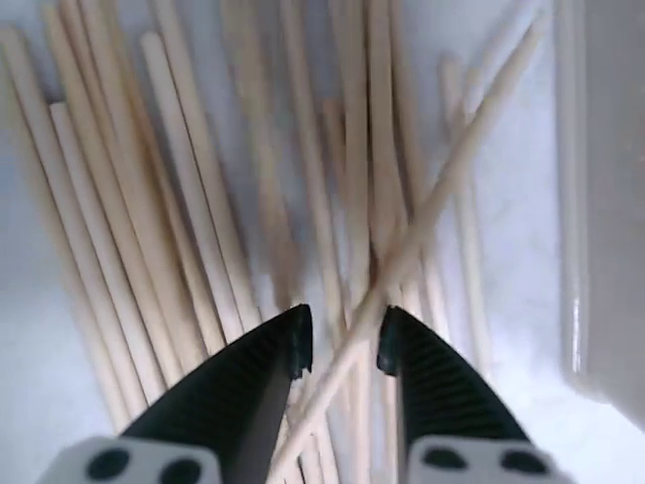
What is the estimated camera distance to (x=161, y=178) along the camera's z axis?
0.445ft

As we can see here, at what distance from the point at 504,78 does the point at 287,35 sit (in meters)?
0.070

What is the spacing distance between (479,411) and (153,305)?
10.1 cm

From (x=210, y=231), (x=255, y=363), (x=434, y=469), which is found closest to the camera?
(x=434, y=469)

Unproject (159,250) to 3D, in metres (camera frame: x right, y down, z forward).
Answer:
(-0.048, 0.005, 0.140)

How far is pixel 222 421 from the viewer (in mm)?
84

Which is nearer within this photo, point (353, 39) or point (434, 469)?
point (434, 469)

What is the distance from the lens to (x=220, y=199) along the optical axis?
0.456 feet

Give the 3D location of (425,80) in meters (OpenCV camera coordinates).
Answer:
(0.034, -0.048, 0.142)

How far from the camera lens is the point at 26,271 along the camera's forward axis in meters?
0.134

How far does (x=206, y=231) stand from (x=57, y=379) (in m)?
0.067

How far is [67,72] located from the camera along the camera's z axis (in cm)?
12.0

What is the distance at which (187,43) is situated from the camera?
0.413 ft

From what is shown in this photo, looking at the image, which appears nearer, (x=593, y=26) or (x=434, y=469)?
(x=434, y=469)

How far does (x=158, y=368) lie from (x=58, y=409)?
0.109ft

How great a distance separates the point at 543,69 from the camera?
148 millimetres

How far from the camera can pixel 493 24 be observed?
0.141m

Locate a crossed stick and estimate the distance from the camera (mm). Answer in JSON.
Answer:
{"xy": [443, 193], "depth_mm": 153}
